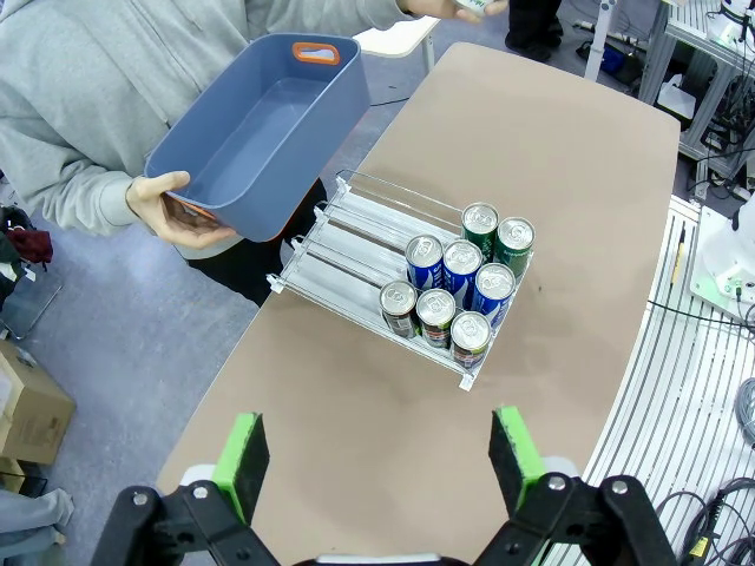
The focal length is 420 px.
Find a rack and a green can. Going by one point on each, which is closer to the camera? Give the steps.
Rack: at (349, 254), depth ≈ 73.5 cm
Green can: at (514, 241), depth ≈ 54.8 cm
Depths: 54.8 < 73.5
Closer: green can
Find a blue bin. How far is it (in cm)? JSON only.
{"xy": [257, 136], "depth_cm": 56.2}
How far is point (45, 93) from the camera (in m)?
0.39
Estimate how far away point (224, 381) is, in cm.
68.0
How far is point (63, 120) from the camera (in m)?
0.42
